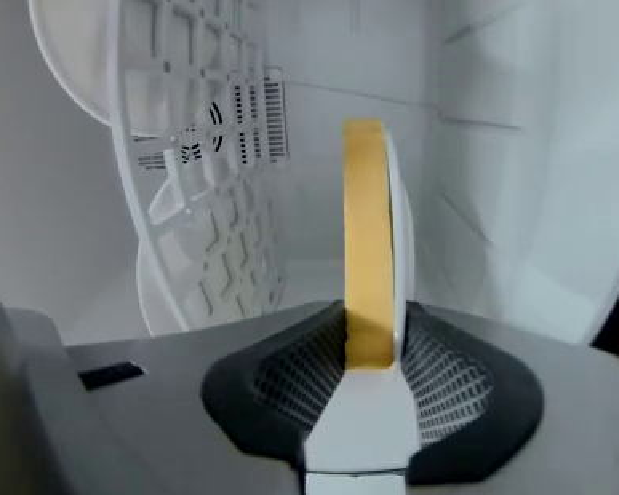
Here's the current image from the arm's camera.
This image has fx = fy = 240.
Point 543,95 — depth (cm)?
5.3 centimetres
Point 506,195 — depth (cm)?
9.4 centimetres
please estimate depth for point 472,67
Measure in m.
0.099 metres
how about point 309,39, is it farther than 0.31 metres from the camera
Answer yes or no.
no
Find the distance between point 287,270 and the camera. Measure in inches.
11.9 inches
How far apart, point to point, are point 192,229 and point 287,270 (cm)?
17.6 centimetres
